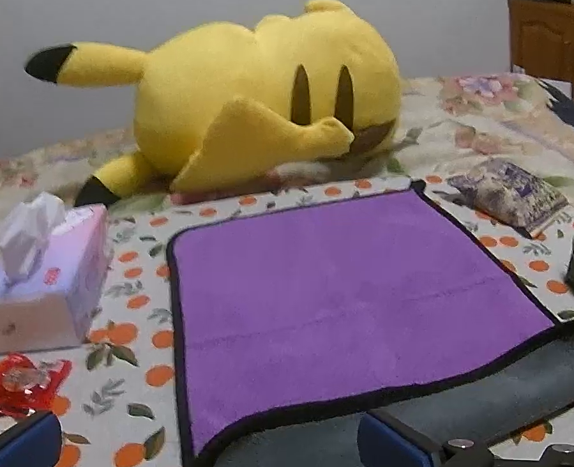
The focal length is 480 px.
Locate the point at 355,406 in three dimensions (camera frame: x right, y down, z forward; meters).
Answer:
(0.039, 0.092, 0.245)

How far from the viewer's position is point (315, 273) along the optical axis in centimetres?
40.8

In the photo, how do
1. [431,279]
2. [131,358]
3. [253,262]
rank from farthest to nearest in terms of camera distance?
[253,262], [431,279], [131,358]

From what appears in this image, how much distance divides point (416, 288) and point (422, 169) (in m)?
0.325

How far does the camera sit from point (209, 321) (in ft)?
1.171

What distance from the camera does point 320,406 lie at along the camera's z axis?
235 mm

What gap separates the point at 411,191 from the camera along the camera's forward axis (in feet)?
1.793

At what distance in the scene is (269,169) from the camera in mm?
607

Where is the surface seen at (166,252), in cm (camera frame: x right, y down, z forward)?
(-11.7, 1.8, 45.4)

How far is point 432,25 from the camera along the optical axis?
66.49 inches

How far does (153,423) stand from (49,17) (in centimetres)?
157.2

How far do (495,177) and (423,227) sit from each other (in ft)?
0.401

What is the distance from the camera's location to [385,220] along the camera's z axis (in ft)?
1.606

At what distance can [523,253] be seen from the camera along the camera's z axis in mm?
428

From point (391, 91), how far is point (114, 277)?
1.471 feet

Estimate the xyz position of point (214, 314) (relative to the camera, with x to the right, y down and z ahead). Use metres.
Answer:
(-0.057, 0.063, 0.365)

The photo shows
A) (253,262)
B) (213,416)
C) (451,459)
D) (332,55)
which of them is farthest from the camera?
(332,55)

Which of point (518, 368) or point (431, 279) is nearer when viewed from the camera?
point (518, 368)

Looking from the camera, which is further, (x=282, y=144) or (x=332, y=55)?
(x=332, y=55)

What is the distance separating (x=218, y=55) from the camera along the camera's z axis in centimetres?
59.4

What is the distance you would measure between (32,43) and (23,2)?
158 mm

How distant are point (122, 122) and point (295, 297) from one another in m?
1.435

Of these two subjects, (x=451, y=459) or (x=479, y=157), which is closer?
(x=451, y=459)
